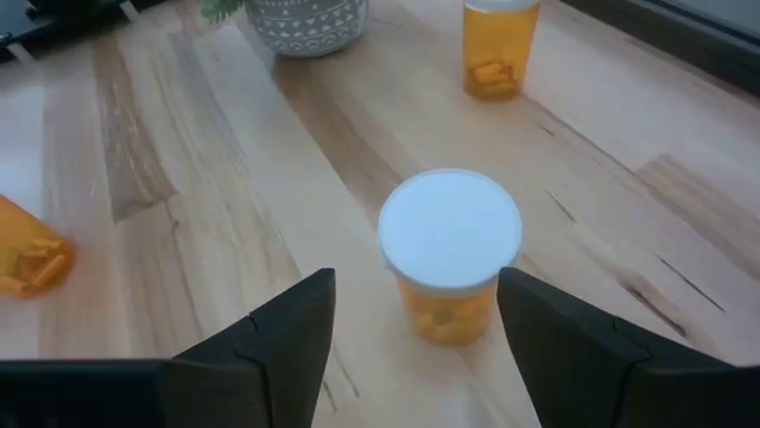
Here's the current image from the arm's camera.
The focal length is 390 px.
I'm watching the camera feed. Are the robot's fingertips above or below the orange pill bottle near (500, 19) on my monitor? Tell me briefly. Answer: In the picture, the robot's fingertips are below the orange pill bottle near (500, 19).
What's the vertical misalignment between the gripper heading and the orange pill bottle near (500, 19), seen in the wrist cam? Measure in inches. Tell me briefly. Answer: About 3.2 inches up.
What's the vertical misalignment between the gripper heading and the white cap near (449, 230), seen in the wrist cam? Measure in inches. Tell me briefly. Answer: About 0.4 inches up.
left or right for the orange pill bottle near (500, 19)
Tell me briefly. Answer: Right, I think.
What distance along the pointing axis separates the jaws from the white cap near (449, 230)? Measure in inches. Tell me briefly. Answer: Around 0.5 inches to go.
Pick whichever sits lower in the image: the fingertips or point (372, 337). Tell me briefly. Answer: In the image, point (372, 337) appears lower than the fingertips.
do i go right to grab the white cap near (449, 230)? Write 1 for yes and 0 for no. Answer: 1
